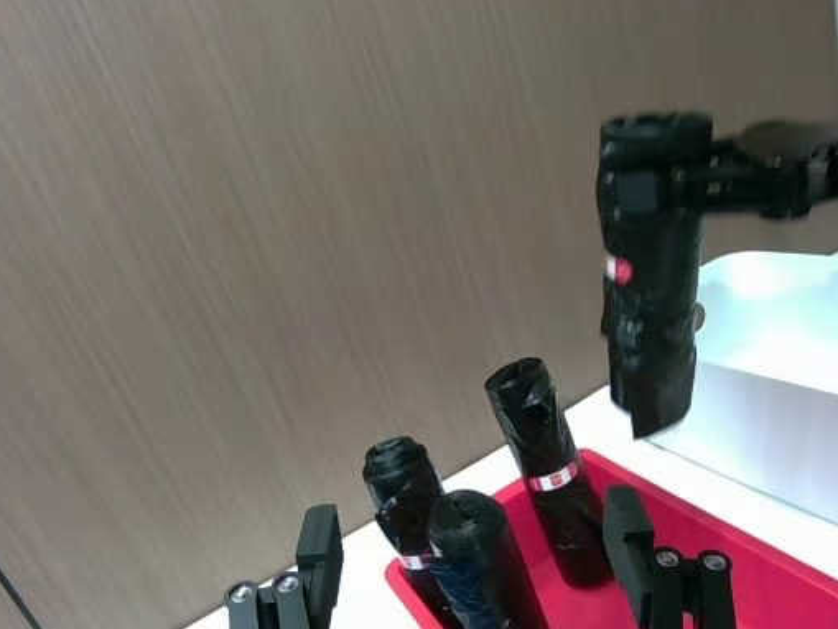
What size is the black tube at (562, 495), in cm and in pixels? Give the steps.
Actual size ~ 16.2 cm
Opposite edges: (510, 365), (598, 583)
Size in pixels = sqrt((598 - 510)**2 + (583 - 365)**2) = 235 px
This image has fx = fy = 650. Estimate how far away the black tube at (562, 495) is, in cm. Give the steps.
Distance = focal length * actual size / size in pixels = 650 * 16.2 / 235 = 44.8 cm
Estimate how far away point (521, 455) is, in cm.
42.5
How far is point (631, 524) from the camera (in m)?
0.163
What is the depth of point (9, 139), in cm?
43.6
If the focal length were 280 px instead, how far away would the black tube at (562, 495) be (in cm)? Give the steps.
Distance = focal length * actual size / size in pixels = 280 * 16.2 / 235 = 19.3 cm
